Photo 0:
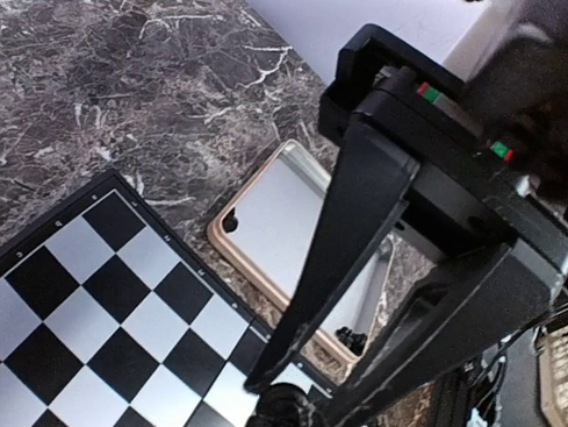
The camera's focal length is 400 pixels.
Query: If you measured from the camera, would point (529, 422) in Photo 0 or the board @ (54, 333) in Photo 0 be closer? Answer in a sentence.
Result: The board @ (54, 333) in Photo 0 is closer to the camera.
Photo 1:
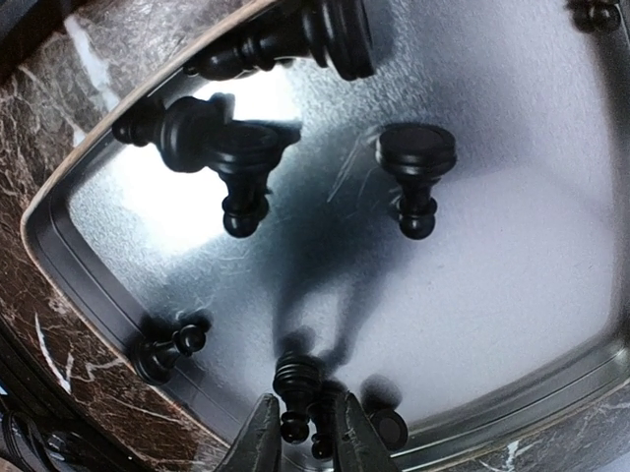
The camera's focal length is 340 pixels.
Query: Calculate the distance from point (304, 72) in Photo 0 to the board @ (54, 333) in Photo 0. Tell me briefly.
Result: Somewhere around 0.482 meters.
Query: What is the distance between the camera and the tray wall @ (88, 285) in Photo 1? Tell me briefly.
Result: Roughly 0.087 meters.
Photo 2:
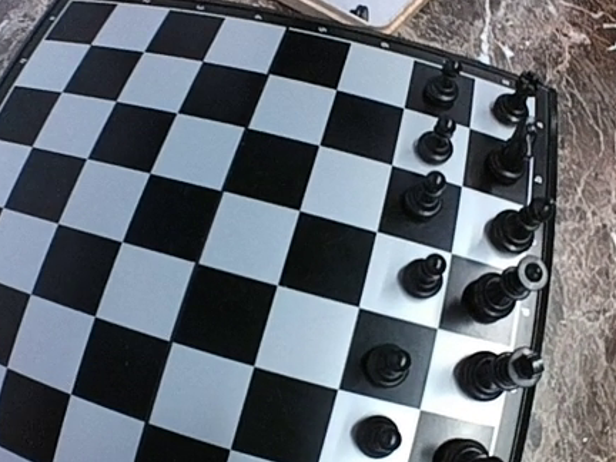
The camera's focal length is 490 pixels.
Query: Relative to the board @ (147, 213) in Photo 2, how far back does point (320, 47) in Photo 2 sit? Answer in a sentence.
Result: Point (320, 47) in Photo 2 is 0.036 meters farther back.
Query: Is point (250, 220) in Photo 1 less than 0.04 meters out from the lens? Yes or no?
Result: No.
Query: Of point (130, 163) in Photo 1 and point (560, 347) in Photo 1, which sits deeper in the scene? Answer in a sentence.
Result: Point (560, 347) in Photo 1 lies farther out.
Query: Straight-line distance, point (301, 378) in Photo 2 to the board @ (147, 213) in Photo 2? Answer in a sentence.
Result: That's roughly 0.089 meters.
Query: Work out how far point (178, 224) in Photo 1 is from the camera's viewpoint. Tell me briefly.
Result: Roughly 0.081 meters from the viewpoint.
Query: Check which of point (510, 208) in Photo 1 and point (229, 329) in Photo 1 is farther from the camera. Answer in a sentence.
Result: Point (229, 329) in Photo 1 lies farther out.
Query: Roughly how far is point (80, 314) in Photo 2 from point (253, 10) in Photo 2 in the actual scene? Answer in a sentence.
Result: I get 0.168 meters.
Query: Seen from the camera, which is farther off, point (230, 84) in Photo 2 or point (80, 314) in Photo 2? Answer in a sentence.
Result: That would be point (230, 84) in Photo 2.
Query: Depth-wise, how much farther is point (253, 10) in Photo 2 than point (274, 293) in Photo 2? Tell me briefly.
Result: By about 0.053 meters.
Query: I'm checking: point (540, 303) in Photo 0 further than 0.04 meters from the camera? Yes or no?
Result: Yes.
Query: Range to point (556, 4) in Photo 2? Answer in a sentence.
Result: Its depth is about 0.278 meters.
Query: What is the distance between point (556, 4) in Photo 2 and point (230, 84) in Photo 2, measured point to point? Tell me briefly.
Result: Straight line: 0.228 meters.
